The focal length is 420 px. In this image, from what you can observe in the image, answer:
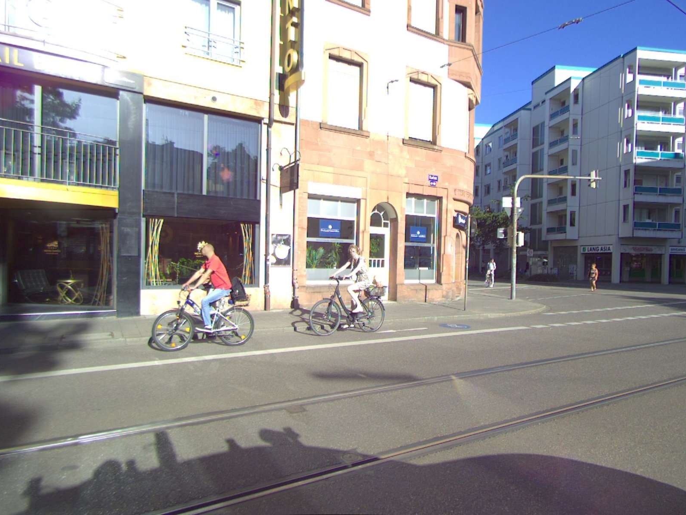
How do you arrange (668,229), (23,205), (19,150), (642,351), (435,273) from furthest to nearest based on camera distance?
(668,229), (435,273), (23,205), (19,150), (642,351)

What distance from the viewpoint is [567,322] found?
1051 centimetres

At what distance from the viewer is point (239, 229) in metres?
13.2

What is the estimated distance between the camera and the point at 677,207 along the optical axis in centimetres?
3531

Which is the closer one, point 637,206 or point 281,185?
point 281,185

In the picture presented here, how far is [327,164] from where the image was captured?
12274 mm

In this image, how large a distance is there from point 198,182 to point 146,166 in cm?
125

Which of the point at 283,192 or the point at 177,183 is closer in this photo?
the point at 177,183

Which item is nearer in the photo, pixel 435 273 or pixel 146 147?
pixel 146 147

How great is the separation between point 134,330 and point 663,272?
42.6 m

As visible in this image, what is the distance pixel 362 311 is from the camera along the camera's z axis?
8.89m

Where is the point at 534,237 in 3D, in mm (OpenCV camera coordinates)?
(20995, -2046, 46719)

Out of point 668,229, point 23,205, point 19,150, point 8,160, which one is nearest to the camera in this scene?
point 8,160

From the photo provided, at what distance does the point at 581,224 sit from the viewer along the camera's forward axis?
39.6m

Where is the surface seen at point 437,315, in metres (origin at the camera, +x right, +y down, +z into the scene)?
(2.47, 1.46, 11.14)

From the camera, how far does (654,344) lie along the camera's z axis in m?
7.93

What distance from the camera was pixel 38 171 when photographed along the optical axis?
9003 millimetres

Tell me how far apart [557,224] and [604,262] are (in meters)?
5.56

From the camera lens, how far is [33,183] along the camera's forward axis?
8.31 meters

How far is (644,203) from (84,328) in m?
41.9

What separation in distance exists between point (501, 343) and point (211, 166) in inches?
315

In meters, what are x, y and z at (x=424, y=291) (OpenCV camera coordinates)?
(2.73, 1.09, 14.25)

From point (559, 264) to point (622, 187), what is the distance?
995 cm
